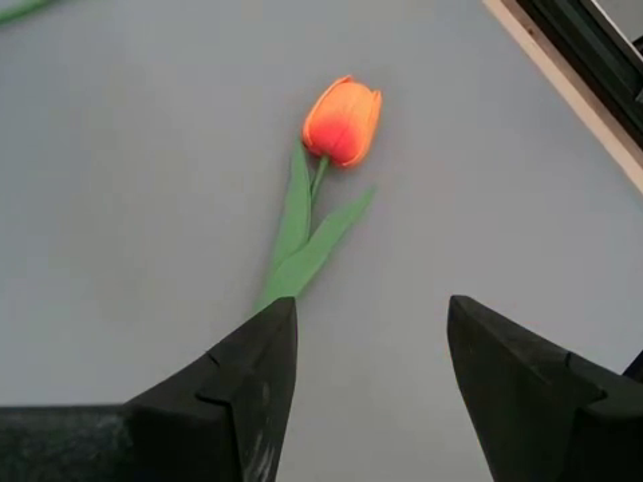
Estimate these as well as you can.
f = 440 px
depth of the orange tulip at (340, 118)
21 cm.

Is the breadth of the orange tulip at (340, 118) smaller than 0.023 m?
Nope.

